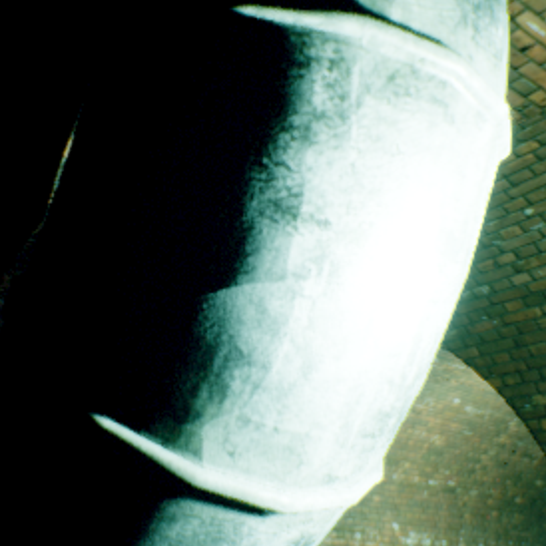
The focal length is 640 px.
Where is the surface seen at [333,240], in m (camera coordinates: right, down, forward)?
(0.07, -0.04, 0.71)

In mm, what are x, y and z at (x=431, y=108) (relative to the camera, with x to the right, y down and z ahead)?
(179, -189, 748)

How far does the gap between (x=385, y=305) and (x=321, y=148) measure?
0.65 ft

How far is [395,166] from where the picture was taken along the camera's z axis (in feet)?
2.41

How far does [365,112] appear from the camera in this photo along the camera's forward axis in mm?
717

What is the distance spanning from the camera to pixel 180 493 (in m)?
0.74

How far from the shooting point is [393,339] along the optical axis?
0.79 metres

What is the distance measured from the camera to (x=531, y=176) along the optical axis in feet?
13.5

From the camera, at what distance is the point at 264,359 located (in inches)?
28.0

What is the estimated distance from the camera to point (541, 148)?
12.9 feet

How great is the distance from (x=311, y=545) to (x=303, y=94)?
61 cm

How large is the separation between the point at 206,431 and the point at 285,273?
0.20 m

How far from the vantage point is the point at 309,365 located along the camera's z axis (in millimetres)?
731

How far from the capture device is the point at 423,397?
928 centimetres

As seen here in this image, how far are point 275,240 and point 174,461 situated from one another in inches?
11.0

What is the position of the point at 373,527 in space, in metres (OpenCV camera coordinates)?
(1.45, 3.73, 9.54)
